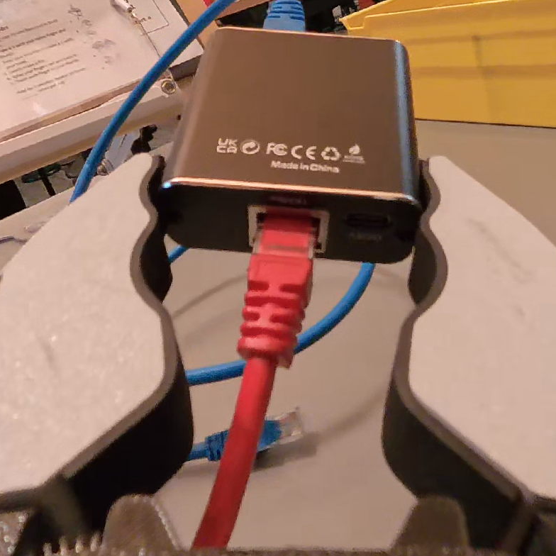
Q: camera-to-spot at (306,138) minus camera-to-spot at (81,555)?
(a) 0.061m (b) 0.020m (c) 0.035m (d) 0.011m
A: a
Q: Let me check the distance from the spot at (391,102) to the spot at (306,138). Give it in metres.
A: 0.022m
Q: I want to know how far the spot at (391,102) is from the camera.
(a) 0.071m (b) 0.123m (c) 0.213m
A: b
